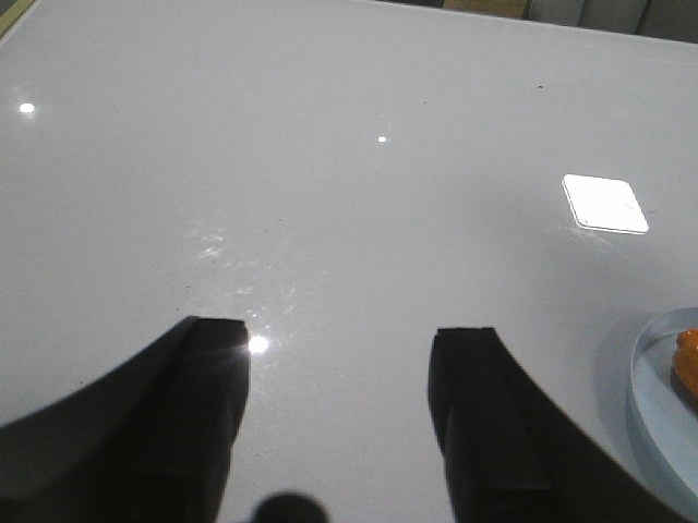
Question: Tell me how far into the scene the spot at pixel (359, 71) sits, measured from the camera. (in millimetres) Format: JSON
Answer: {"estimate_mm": 638}

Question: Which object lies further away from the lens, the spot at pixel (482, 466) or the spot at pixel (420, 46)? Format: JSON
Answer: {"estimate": "spot at pixel (420, 46)"}

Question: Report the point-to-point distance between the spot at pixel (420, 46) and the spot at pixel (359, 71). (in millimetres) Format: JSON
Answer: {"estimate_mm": 113}

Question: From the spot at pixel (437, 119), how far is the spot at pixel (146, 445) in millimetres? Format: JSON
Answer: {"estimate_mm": 551}

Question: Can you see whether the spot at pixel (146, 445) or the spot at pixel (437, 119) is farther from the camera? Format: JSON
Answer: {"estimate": "spot at pixel (437, 119)"}

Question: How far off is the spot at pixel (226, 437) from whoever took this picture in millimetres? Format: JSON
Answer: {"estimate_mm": 95}

